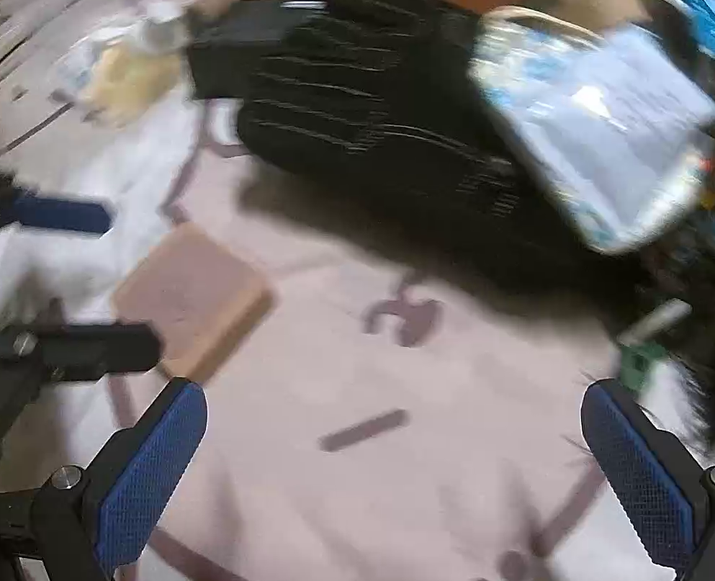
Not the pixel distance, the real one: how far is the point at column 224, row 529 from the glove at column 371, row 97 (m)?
Close to 0.192 m.

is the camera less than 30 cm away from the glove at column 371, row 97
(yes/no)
yes

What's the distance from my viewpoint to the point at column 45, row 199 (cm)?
Maybe 17.1 cm.

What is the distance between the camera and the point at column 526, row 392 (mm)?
Maybe 166 mm.

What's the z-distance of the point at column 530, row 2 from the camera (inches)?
Approximately 8.3 in.

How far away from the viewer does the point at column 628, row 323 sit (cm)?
17.3 cm from the camera.

